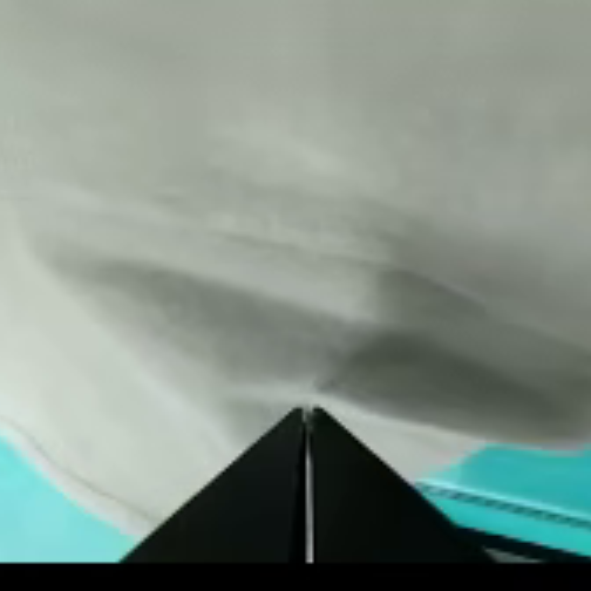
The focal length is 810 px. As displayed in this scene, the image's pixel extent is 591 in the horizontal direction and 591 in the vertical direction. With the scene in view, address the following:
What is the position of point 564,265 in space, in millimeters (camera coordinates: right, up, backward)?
(53, 6, -161)

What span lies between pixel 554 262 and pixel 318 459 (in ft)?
0.202

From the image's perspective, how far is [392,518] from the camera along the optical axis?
0.117 metres

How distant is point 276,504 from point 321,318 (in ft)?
0.249

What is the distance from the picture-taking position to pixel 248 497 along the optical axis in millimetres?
122

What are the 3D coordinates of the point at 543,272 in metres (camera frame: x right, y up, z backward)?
(0.050, 0.005, -0.164)

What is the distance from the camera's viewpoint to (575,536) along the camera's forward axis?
219mm

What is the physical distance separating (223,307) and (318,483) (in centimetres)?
7.1

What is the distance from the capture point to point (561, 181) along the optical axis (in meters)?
0.149

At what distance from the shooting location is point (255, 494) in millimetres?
123

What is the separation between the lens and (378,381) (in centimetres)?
19.9

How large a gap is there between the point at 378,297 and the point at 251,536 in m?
0.082

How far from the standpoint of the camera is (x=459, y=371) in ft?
0.620

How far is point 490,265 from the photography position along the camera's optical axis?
16.6cm

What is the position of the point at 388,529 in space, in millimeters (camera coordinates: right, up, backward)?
(13, -33, -114)

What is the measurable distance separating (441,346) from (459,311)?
1.2cm

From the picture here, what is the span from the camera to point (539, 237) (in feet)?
0.520

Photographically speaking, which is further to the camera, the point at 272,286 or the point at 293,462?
the point at 272,286

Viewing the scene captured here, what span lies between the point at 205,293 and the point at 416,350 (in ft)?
0.174
